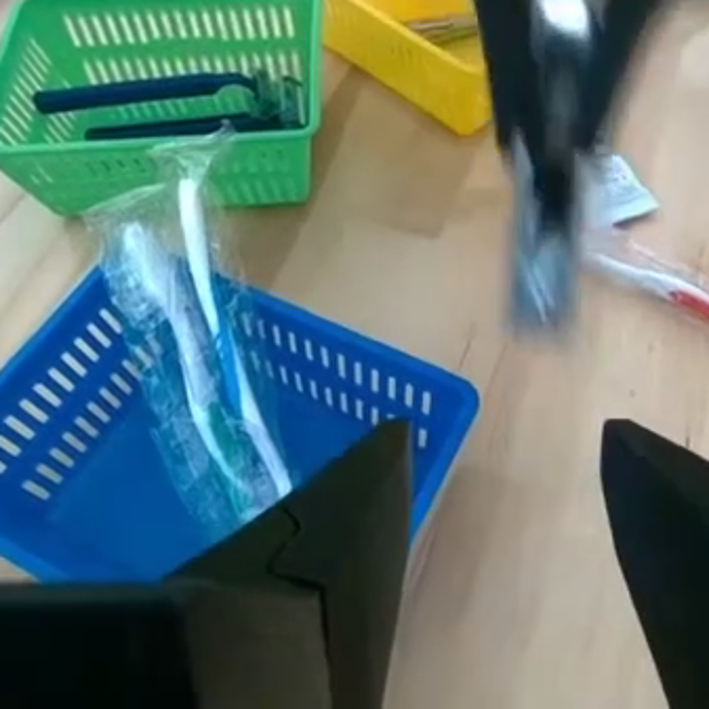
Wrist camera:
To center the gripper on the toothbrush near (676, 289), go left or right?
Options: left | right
right
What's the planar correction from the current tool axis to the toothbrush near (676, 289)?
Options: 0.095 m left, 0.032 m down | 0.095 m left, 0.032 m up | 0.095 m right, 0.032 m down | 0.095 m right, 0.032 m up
0.095 m right, 0.032 m down
